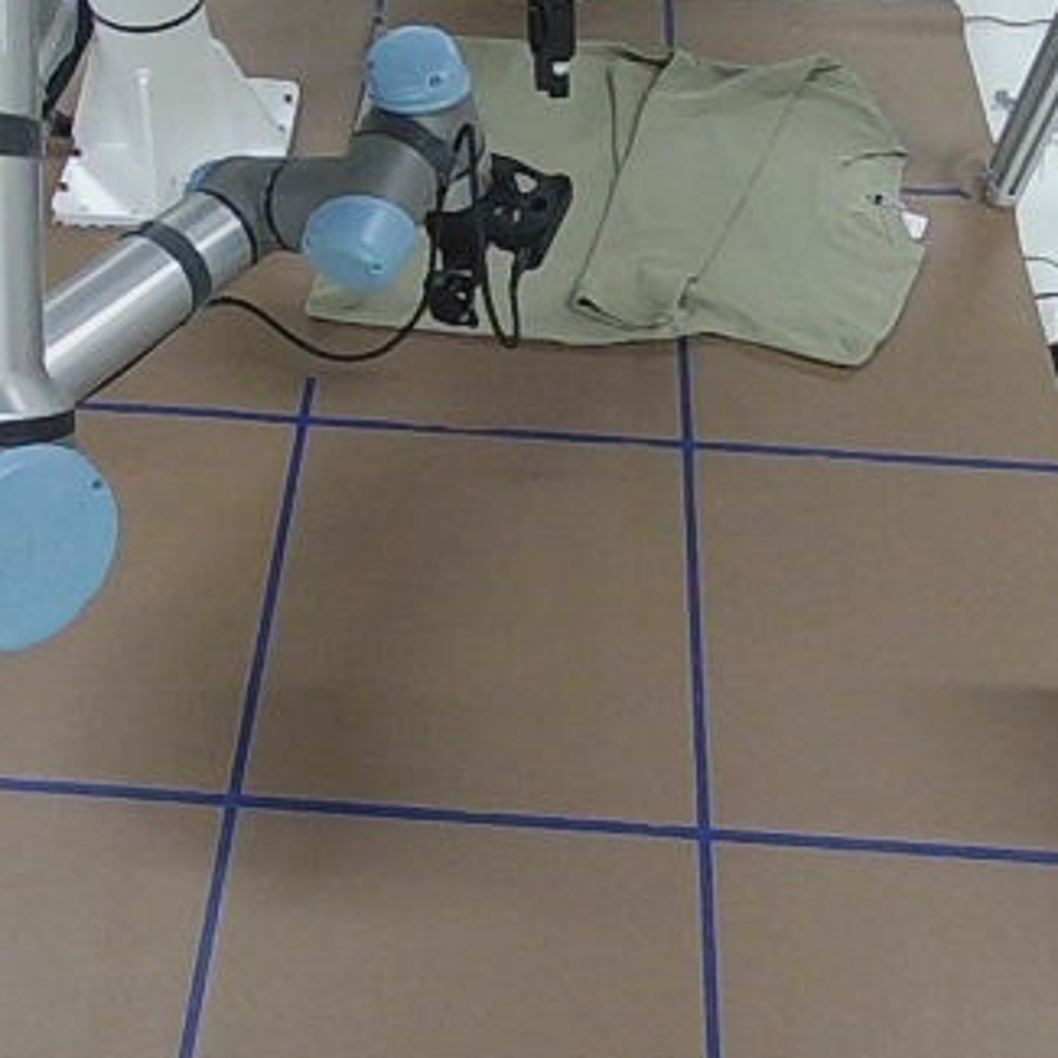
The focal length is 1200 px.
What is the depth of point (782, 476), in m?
1.22
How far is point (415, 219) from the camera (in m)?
0.90
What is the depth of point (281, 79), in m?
1.55
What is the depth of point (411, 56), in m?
0.89
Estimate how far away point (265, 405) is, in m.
1.26
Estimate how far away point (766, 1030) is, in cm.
91.8
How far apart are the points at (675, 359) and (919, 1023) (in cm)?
67.3
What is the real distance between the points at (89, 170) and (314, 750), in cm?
78.8
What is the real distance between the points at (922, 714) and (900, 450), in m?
0.29
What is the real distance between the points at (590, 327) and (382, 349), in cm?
23.0
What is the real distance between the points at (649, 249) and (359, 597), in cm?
54.3
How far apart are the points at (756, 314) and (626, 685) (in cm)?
46.7
